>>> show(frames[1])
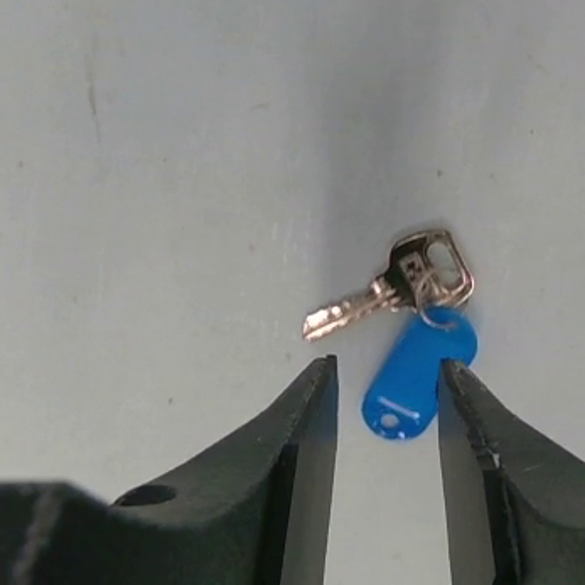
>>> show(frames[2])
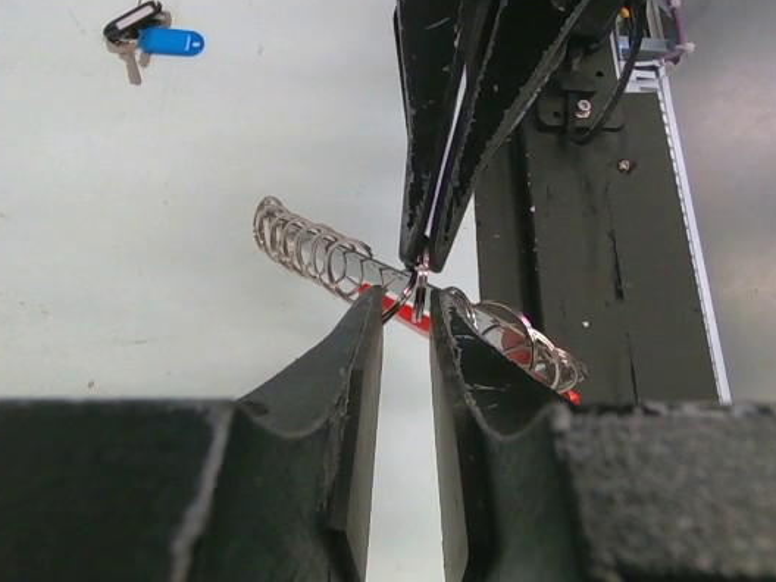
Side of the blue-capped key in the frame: left.
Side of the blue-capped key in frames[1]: right.
